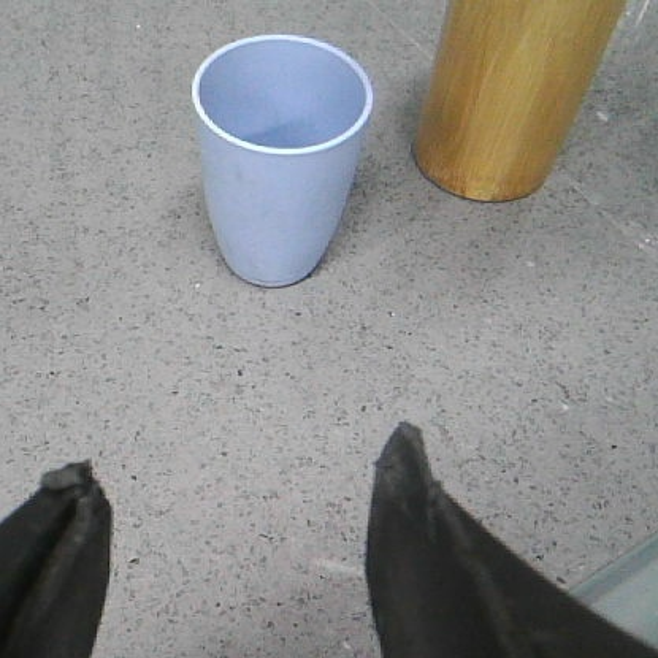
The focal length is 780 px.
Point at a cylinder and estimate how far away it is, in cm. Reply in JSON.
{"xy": [517, 62], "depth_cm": 37.6}
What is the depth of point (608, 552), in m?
0.332
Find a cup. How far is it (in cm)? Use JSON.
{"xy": [281, 102], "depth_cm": 37.9}
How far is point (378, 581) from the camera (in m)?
0.114
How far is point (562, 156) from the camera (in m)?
0.473
